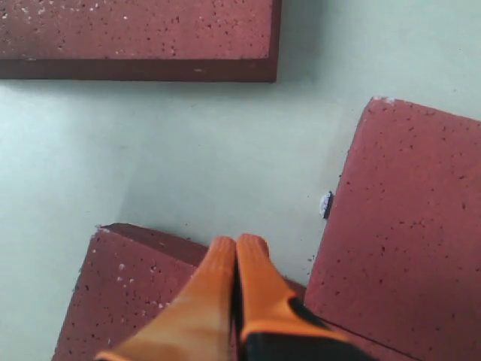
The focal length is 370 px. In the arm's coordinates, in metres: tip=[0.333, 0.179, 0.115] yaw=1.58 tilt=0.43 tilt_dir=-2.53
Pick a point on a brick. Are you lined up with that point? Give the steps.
Brick: at (396, 276)
Spot straight below the gripper: (284, 212)
Error right in the picture ~ 0.062 m
Error up in the picture ~ -0.023 m
Picture right, in the arm's axes = (cos(yaw), sin(yaw)) = (cos(1.58), sin(1.58)) = (-0.009, 1.000)
Picture up, in the arm's axes = (-sin(yaw), cos(yaw)) = (-1.000, -0.009)
Move = error right * picture right + error up * picture up = 0.062 * (-0.009, 1.000) + (-0.023) * (-1.000, -0.009) = (0.022, 0.062) m
Goal = tip + move = (0.333, 0.179) + (0.022, 0.062) = (0.355, 0.241) m
Length of the move = sqrt(0.022**2 + 0.062**2) = 0.066 m
Lined up (within 0.02 m)? 0.066 >= 0.02, so no
